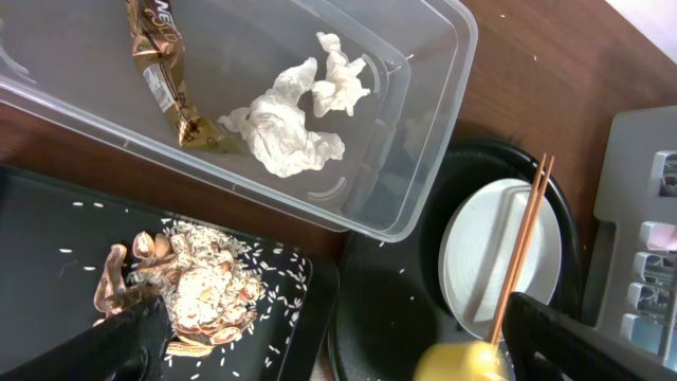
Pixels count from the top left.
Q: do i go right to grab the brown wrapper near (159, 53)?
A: no
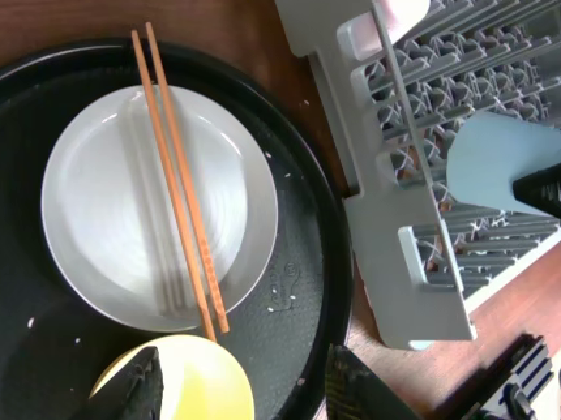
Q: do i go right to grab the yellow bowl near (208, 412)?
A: no
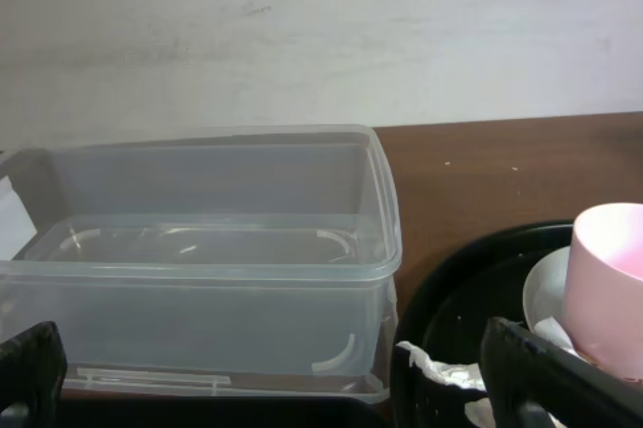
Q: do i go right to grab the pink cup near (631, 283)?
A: yes
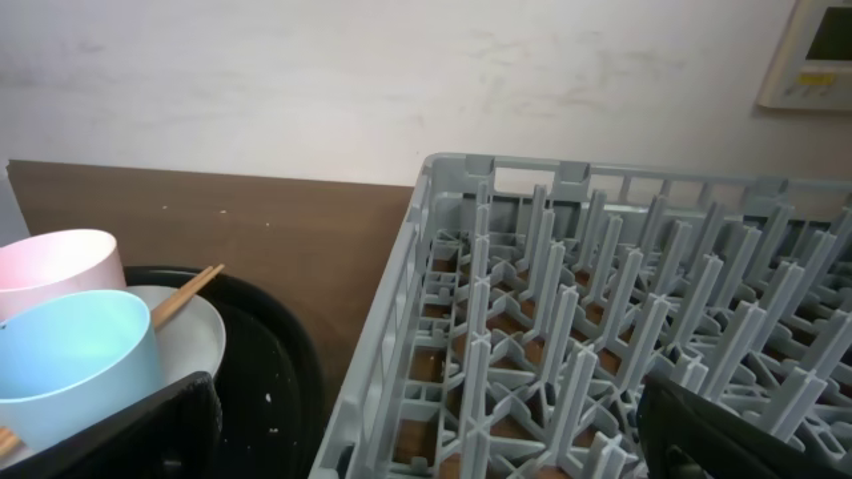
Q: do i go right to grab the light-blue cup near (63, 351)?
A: no
